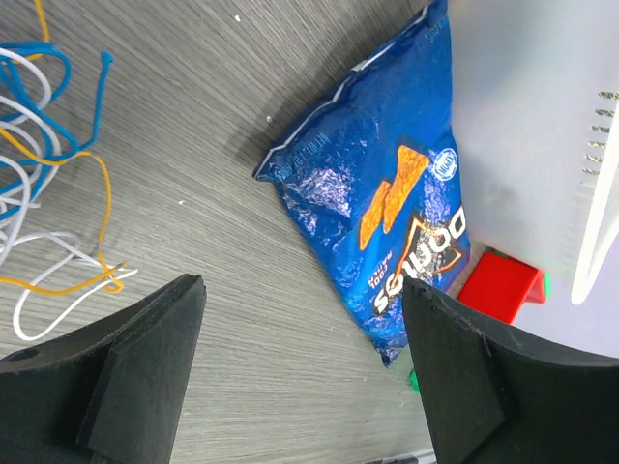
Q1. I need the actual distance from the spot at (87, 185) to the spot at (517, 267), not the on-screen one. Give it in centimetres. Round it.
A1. 53 cm

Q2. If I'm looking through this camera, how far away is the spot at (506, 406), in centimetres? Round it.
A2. 7 cm

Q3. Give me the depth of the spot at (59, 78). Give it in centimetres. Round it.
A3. 15 cm

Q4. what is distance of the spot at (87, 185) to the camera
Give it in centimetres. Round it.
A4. 18 cm

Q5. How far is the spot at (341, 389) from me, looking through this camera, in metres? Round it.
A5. 0.41 m

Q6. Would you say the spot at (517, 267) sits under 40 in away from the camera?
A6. Yes

